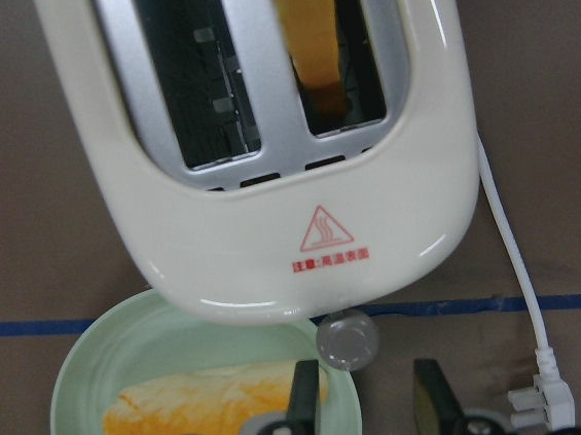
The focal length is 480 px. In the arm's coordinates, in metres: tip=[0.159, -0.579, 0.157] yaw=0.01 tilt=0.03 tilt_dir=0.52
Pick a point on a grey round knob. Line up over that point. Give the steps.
Grey round knob: at (347, 341)
Spot straight below the gripper: (361, 366)
Error right in the image ≈ -0.005 m
Error up in the image ≈ 0.010 m
Image right, in the arm's axes = (cos(yaw), sin(yaw)) = (cos(0.01), sin(0.01)) = (1.000, 0.010)
Image up, in the arm's axes = (-sin(yaw), cos(yaw)) = (-0.010, 1.000)
Move = error right * image right + error up * image up = -0.005 * (1.000, 0.010) + 0.010 * (-0.010, 1.000) = (-0.005, 0.010) m
New position = tip + move = (0.159, -0.579) + (-0.005, 0.010) = (0.154, -0.569) m
Length of the move = sqrt((-0.005)^2 + 0.010^2) = 0.011 m
Lined up before moving (within 0.02 m)? 0.011 < 0.02, so yes
